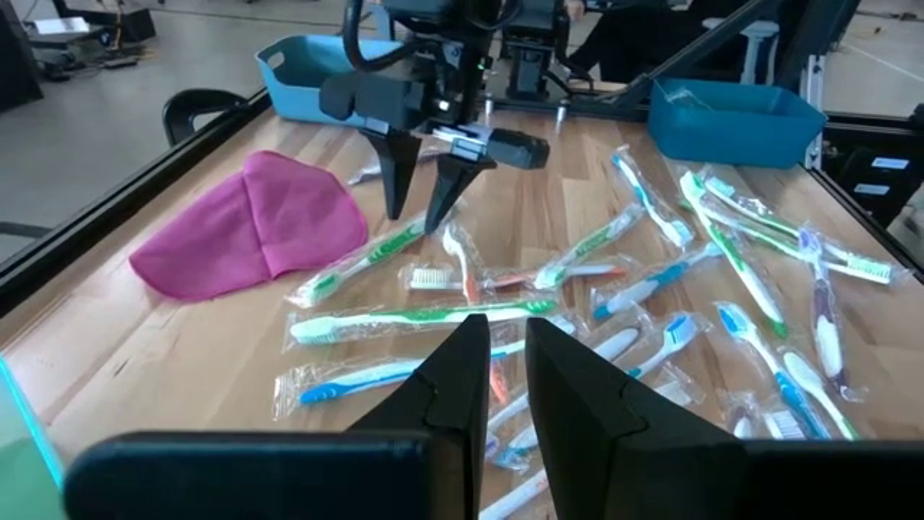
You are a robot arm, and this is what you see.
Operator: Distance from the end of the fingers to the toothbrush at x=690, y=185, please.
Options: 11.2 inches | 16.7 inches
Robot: 16.7 inches
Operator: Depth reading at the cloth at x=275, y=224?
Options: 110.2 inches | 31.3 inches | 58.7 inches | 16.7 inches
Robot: 16.7 inches
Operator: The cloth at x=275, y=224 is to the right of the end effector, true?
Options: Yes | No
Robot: No
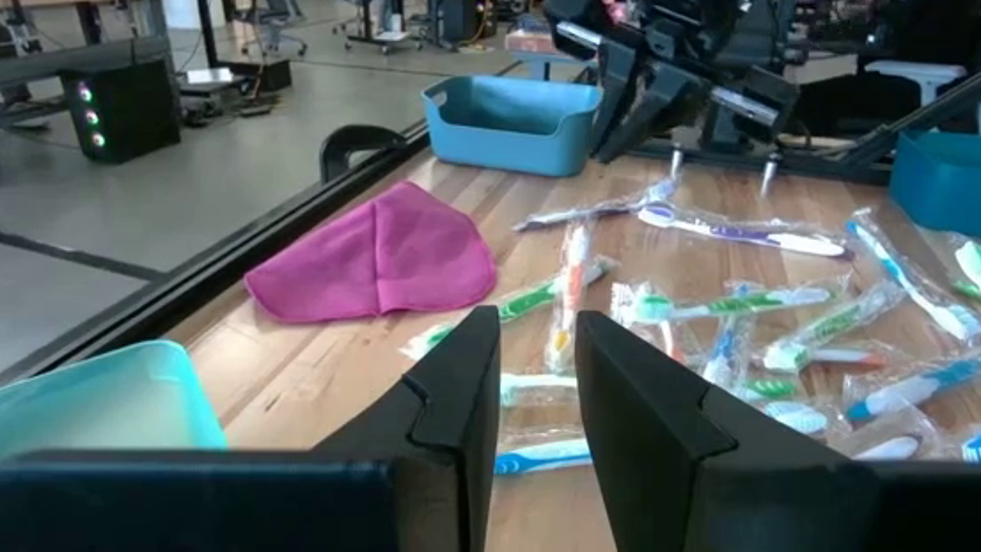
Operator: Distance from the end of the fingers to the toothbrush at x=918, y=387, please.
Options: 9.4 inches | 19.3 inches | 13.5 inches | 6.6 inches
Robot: 13.5 inches
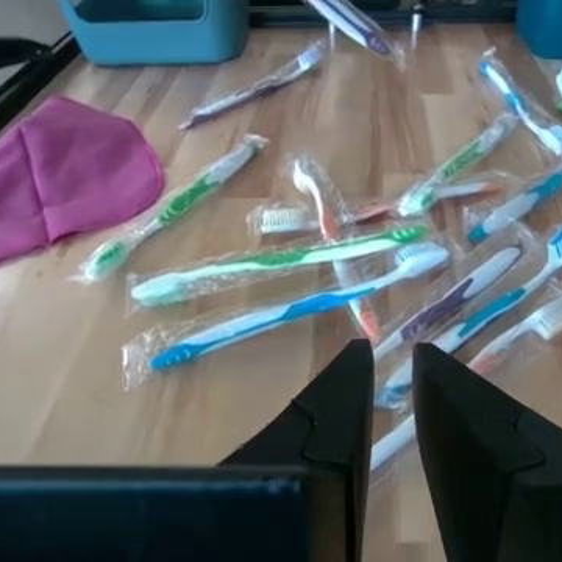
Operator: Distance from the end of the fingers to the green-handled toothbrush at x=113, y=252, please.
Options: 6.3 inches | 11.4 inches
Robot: 11.4 inches
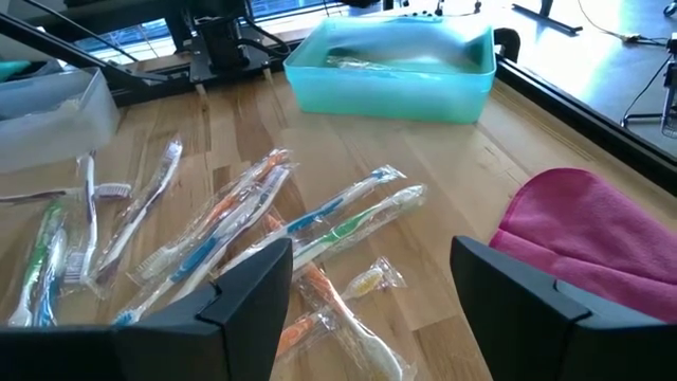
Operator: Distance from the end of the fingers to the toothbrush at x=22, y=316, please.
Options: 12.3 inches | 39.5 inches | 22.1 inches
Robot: 12.3 inches
